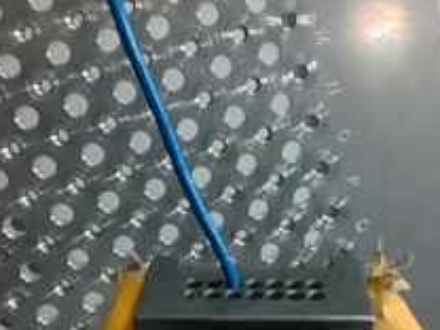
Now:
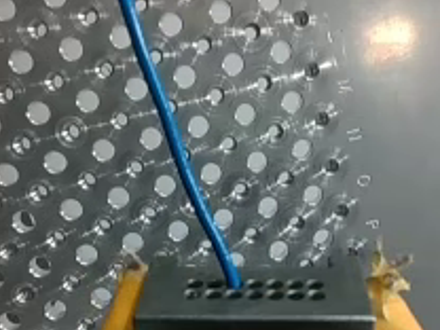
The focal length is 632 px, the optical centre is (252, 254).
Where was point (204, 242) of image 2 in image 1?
[195, 244]
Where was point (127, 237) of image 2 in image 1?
[119, 241]
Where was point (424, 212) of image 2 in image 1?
[414, 212]
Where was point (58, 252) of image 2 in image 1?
[49, 257]
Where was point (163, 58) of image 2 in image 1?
[152, 61]
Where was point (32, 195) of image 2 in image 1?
[23, 200]
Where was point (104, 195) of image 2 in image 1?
[95, 199]
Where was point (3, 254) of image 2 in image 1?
out of view
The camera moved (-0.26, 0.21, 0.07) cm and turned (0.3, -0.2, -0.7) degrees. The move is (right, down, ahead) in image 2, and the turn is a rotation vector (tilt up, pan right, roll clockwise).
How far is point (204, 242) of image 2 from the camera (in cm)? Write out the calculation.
In image 1: (195, 244)
Lens distortion: small
Without the rotation = (195, 244) rotated by (-0.3, 0.2, 0.7) degrees = (197, 247)
Shift in x = 197 - 204 = -7 px, too small to triangulate
Depth ≈ 26.9 cm
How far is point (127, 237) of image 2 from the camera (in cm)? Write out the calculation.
In image 1: (119, 241)
Lens distortion: small
Without the rotation = (119, 241) rotated by (-0.3, 0.2, 0.7) degrees = (121, 243)
Shift in x = 121 - 127 = -6 px, too small to triangulate
Depth ≈ 26.5 cm
